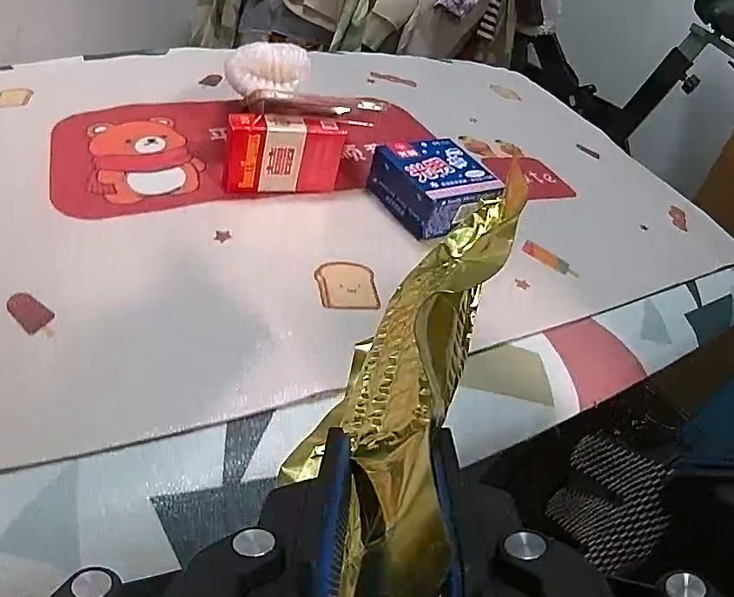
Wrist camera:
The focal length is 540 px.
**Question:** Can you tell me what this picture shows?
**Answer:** A black gripper holds a piece of gold foil over a table with a cartoon-printed mat, where a red box and a blue box are sitting.

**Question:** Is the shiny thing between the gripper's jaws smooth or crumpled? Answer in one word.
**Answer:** Crumpled

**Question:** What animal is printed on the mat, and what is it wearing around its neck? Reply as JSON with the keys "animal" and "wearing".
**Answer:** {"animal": "bear", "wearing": "scarf"}

**Question:** What distance is the gold foil wrapper near (x=433, y=354) from the camera at, in centimeters? Tell me briefly.
**Answer:** I'd say 12.6 cm.

**Question:** What distance is the blue box near (x=433, y=175) from the camera at, in centimeters? Tell me briefly.
**Answer:** Close to 40.7 cm.

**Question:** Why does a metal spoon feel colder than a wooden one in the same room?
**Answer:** Metal conducts heat away from your hand faster than wood does.

**Question:** Depth to the point at (x=254, y=355), please. Give it in centimeters. Tell me briefly.
**Answer:** That's 29.4 cm.

**Question:** Quick sanity check: the counter near (x=216, y=354) more than 38 cm out from the camera?
**Answer:** no

